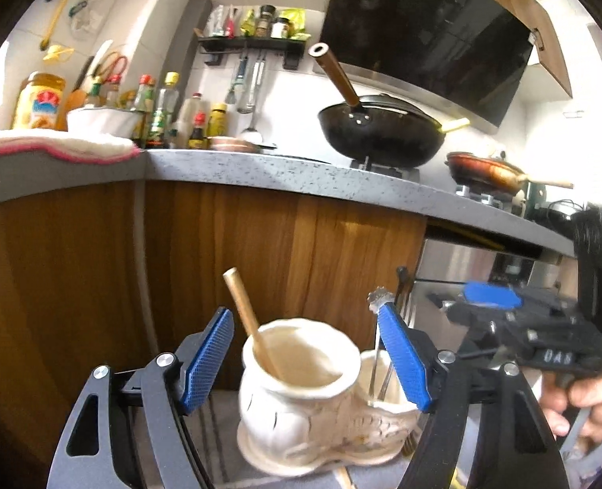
Q1. Estimate how far from the lens the spot at pixel (361,319) is. Reply in plain English.
A1. Maybe 40.5 cm.

Q2. Am I right that the spot at pixel (295,327) is closer to the camera than the cream two-cup ceramic holder at pixel (307,406), or not? Yes or no?
A2. No.

Q3. Tell me if the black wok at pixel (379,131) is beyond 21 cm from the camera. Yes or no?
A3. Yes.

Q4. Length of the straight line joining the grey speckled counter at pixel (307,175) and the cream two-cup ceramic holder at pixel (307,406)? Reply in plain English.
A4. Around 26.1 cm.

Q5. camera to the spot at pixel (382,451) distance pls
Reply in plain English.
A5. The camera is 16.5 cm from the spot at pixel (382,451).

Q6. Could you tell me how far apart the spot at pixel (295,327) and the black wok at pixel (379,131) really are? Reply in plain English.
A6. They're about 46.1 cm apart.

Q7. If I drew a straight line from the spot at pixel (142,317) to the spot at pixel (382,451), how long would it be? Reply in plain English.
A7. It's about 42.9 cm.

Q8. Judge whether the grey speckled counter at pixel (307,175) lies more than 56 cm away from the camera. Yes or no?
A8. No.

